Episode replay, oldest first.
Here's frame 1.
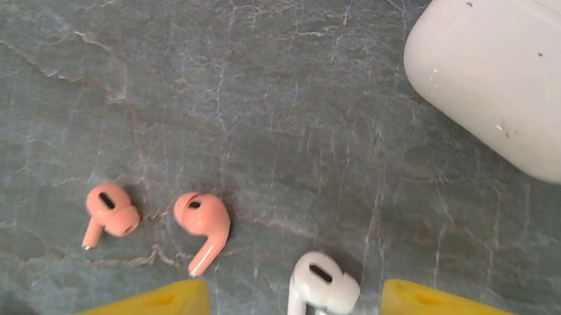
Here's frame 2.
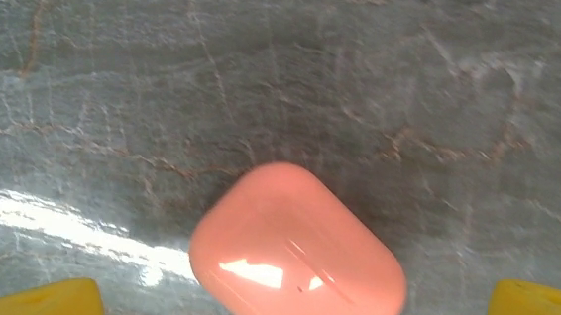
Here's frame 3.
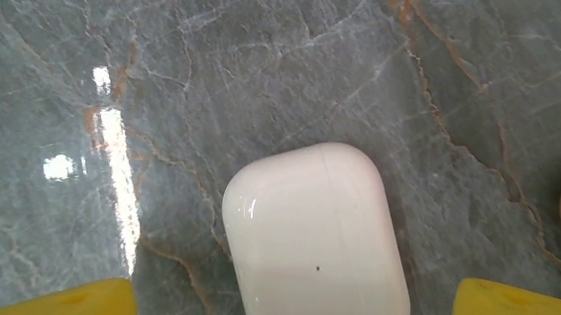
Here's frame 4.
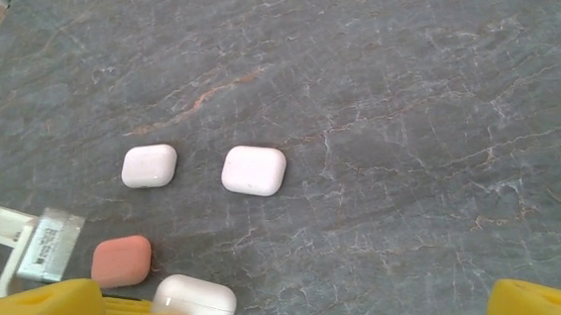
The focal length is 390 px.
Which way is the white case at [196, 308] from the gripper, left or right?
Left.
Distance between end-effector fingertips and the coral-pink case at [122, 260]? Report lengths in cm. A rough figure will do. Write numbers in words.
Thirty-one centimetres.
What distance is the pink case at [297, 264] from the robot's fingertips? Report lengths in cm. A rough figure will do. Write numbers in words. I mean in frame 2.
One centimetre.
